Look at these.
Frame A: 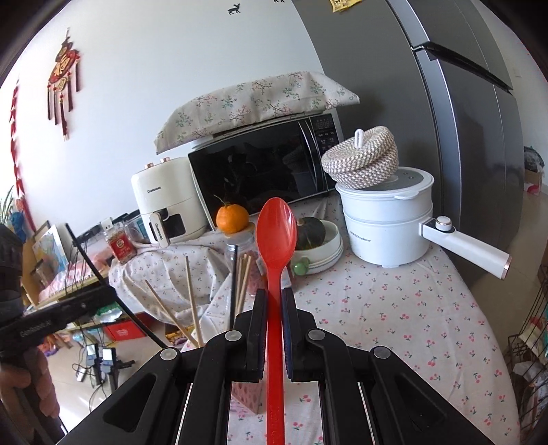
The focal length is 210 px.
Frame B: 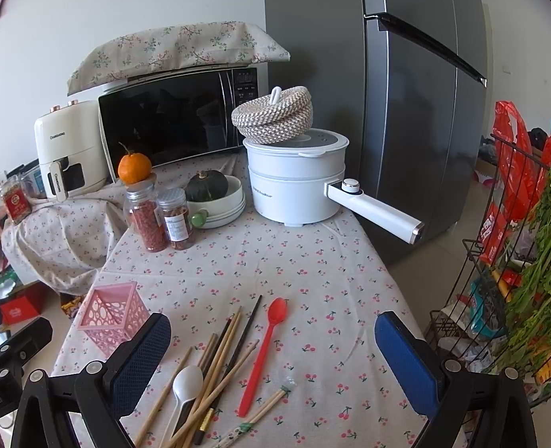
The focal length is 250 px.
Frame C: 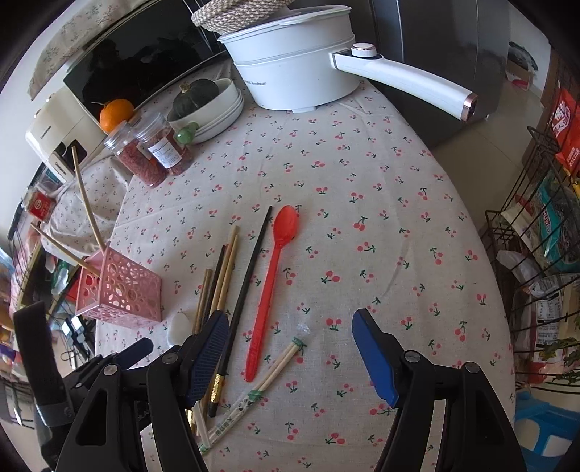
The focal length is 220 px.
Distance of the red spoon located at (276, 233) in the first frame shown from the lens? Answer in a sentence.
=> The red spoon located at (276, 233) in the first frame shown lies at roughly 5.4 in from the camera.
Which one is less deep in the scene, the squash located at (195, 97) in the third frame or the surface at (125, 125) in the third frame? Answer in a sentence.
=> When the squash located at (195, 97) in the third frame and the surface at (125, 125) in the third frame are compared by distance to the camera, the closer is the surface at (125, 125) in the third frame.
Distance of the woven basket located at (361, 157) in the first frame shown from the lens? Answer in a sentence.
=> The image puts the woven basket located at (361, 157) in the first frame shown at a depth of 13.1 in.
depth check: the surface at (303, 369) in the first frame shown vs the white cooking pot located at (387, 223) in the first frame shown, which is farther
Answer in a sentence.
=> Between the white cooking pot located at (387, 223) in the first frame shown and the surface at (303, 369) in the first frame shown, the one that lies farther from the camera is the white cooking pot located at (387, 223) in the first frame shown.
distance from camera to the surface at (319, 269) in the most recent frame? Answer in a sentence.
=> The estimated depth of the surface at (319, 269) in the most recent frame from the camera is 8.6 in.
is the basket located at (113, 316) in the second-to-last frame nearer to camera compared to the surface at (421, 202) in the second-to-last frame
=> yes
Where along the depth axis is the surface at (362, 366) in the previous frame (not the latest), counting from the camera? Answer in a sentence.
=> The distance between the camera and the surface at (362, 366) in the previous frame (not the latest) comes out to 10.4 in.
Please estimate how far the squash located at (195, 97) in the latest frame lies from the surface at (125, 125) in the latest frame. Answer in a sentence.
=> The surface at (125, 125) in the latest frame lies at a distance from the squash located at (195, 97) in the latest frame of about 5.4 in.
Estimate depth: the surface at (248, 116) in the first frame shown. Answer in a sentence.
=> The distance between the camera and the surface at (248, 116) in the first frame shown comes out to 19.5 in.
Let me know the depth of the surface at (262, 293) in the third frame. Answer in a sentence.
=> The surface at (262, 293) in the third frame appears at a camera distance of 8.7 in.
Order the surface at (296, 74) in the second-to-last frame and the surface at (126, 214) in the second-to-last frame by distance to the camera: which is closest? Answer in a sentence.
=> Looking at the surface at (296, 74) in the second-to-last frame and the surface at (126, 214) in the second-to-last frame, the camera sits closer to the surface at (126, 214) in the second-to-last frame.
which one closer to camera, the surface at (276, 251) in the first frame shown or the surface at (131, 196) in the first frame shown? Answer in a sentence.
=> Between the surface at (276, 251) in the first frame shown and the surface at (131, 196) in the first frame shown, the one more in the foreground is the surface at (276, 251) in the first frame shown.
